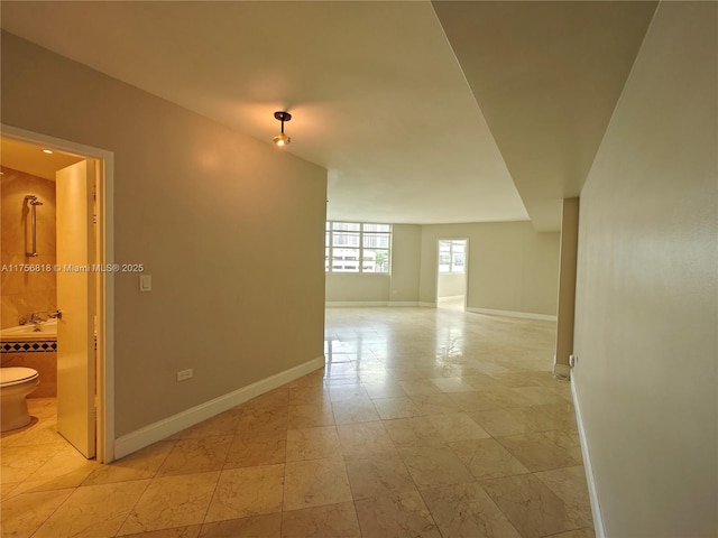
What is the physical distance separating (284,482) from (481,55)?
98.4 inches

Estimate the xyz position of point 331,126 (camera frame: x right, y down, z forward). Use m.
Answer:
(-0.23, -1.20, 2.72)

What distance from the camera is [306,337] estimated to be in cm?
391

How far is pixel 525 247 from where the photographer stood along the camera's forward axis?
8266 millimetres

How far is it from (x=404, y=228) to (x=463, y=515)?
840cm

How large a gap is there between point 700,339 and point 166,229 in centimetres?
287

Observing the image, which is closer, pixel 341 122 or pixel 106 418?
pixel 106 418

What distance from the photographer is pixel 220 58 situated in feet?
5.98

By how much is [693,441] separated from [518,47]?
141cm

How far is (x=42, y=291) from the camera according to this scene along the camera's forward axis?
355 centimetres

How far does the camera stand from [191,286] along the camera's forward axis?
2.65m

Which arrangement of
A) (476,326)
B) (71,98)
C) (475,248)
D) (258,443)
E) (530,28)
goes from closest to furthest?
(530,28)
(71,98)
(258,443)
(476,326)
(475,248)

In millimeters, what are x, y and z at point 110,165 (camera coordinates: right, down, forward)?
(-1635, -683, 2131)

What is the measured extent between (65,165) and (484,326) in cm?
723

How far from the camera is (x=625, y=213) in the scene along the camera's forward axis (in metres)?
1.49

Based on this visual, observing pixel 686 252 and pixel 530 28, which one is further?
pixel 530 28

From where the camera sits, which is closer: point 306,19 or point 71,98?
point 306,19

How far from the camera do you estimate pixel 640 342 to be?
1.19 metres

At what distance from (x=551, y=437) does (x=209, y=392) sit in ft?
9.39

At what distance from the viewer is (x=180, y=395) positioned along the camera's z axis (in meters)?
2.59

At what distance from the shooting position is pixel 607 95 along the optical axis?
64.4 inches

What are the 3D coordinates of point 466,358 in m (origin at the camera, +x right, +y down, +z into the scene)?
(1.57, 1.31, 4.75)

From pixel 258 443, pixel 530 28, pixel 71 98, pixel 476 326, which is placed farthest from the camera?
pixel 476 326
